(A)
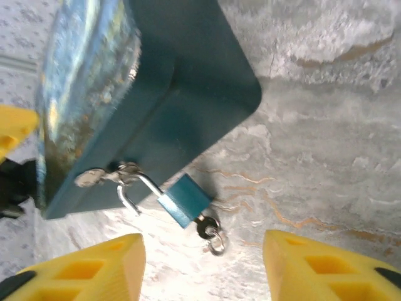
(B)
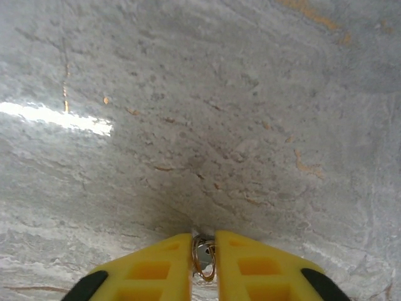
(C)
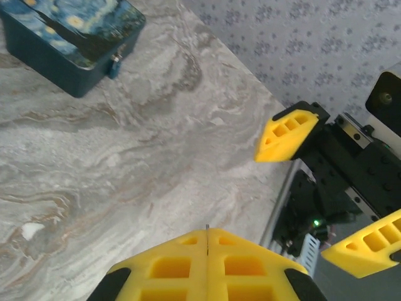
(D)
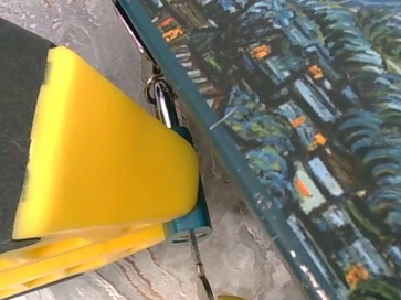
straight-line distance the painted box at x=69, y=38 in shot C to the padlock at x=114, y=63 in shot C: 8.2 centimetres.
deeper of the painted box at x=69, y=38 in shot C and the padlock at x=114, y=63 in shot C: The padlock.
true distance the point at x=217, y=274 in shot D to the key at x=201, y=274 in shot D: 0.5 centimetres.
